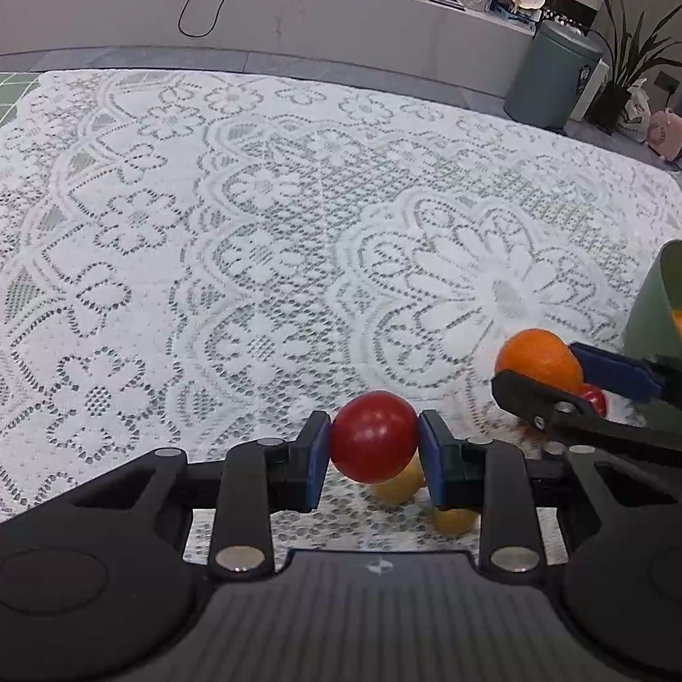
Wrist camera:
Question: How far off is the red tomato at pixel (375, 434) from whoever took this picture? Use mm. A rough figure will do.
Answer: 148 mm.

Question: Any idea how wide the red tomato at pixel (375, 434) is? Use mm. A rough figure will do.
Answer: 29 mm.

